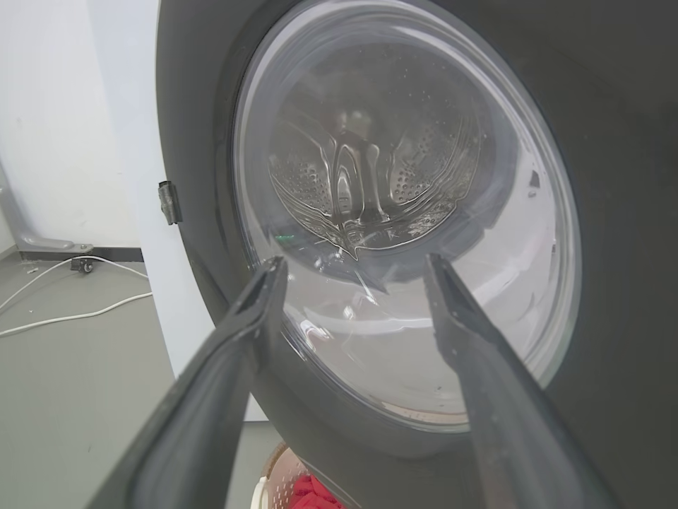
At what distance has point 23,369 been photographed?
765mm

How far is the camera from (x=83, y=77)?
85.1 centimetres

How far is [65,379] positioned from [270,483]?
57.3cm

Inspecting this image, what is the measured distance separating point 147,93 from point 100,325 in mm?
736

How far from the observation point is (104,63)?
34.8 cm

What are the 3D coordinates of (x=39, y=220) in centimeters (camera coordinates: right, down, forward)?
(-88.4, -10.1, 105.3)

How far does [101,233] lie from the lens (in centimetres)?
108.5

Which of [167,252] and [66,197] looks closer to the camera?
[167,252]

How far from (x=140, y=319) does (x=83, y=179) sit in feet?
1.430

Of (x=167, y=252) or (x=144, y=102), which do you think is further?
(x=167, y=252)

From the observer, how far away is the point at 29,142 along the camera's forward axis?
93.6 centimetres

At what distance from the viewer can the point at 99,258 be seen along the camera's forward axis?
111.5 cm

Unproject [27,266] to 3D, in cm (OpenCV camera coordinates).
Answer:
(-96.0, 3.6, 110.4)

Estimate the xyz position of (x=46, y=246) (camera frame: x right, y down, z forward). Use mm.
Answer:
(-870, -24, 1067)

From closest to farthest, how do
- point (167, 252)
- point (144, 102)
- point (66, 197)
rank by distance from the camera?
point (144, 102)
point (167, 252)
point (66, 197)

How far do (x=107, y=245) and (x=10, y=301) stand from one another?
271 millimetres

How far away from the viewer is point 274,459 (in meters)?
0.445

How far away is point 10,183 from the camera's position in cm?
99.3

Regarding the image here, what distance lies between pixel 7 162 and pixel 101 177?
251 millimetres

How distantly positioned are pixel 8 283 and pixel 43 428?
604mm

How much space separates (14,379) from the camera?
2.427 ft

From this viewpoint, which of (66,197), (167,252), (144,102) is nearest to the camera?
(144,102)
